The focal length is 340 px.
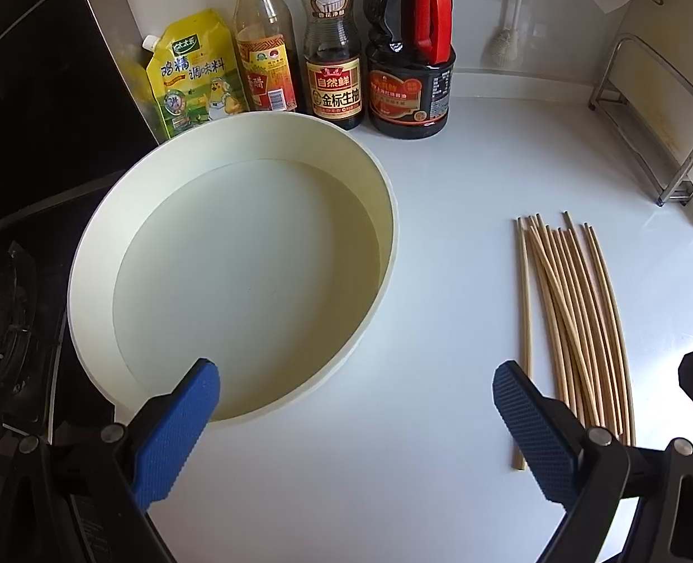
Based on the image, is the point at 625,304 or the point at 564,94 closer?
the point at 625,304

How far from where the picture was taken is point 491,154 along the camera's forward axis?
36.1cm

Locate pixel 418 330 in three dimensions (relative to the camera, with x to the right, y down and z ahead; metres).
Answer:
(0.059, 0.040, 0.274)

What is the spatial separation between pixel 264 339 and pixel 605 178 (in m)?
0.441

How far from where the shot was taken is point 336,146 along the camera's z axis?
0.290 meters

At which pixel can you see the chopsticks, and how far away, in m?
[570, 317], 0.252 m

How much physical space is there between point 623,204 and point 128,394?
0.549 m

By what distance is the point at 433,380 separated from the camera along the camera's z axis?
0.254 m

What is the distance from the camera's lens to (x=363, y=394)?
254 mm

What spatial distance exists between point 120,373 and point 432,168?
0.368 metres

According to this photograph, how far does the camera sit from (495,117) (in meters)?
0.394

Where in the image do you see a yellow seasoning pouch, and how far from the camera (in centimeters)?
(193, 71), 34.5 centimeters

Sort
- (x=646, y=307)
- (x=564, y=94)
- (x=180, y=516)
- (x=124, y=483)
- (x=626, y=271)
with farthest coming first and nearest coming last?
(x=564, y=94) → (x=626, y=271) → (x=646, y=307) → (x=180, y=516) → (x=124, y=483)

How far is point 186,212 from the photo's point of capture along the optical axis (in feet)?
1.054

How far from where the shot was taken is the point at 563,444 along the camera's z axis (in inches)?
2.52

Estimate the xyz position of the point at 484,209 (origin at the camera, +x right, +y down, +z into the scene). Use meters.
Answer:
(0.140, -0.072, 0.323)

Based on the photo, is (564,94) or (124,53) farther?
(564,94)

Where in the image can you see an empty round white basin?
(235, 272)

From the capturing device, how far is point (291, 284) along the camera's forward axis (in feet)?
0.899

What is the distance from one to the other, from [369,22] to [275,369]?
1.091 ft
